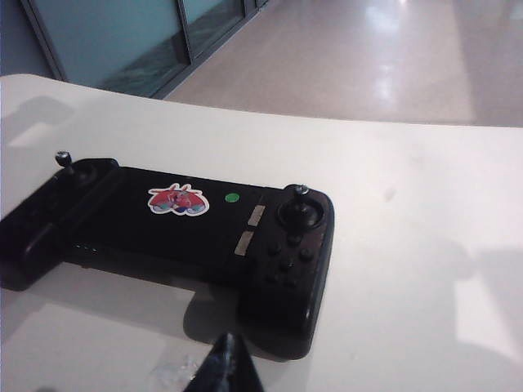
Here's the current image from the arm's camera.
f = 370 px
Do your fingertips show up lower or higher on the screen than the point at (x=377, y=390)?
In the photo, the fingertips appear higher than the point at (x=377, y=390).
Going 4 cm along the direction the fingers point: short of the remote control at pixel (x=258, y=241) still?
Yes.
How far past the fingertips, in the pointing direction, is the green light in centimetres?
I'd say 16.0 cm.
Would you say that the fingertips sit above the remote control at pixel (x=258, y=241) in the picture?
No.
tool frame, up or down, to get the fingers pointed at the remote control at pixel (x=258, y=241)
For pointing at the remote control at pixel (x=258, y=241), the required vertical shift in gripper coordinates is down.
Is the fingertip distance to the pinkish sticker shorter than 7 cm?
No.
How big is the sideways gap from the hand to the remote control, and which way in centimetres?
Roughly 0.2 cm to the right for the remote control.
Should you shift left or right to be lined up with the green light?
Left, as far as I can tell.
